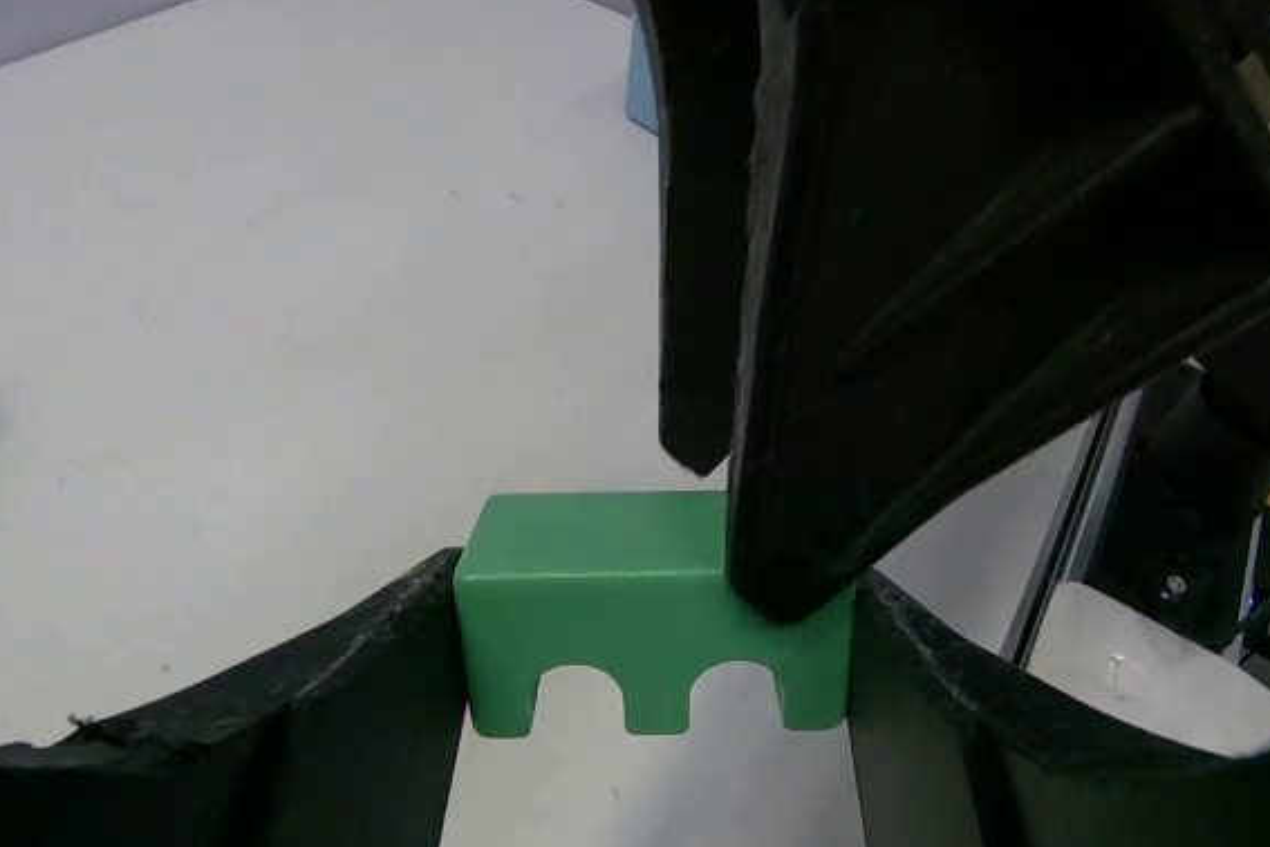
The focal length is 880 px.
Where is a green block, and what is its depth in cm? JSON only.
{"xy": [596, 579], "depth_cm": 12.6}
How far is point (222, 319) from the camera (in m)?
0.45
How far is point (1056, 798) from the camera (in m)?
0.06
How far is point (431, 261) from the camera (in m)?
0.51
